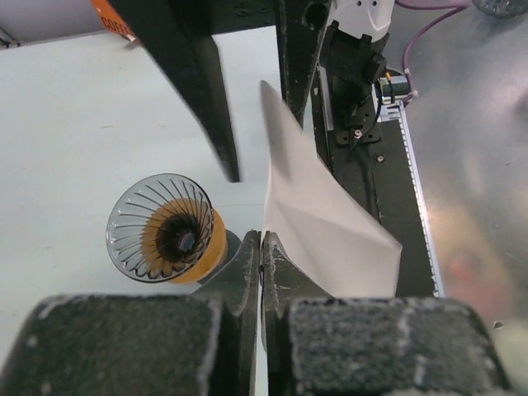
* **the filter located at (160, 226) physical width (millimetres):** 120
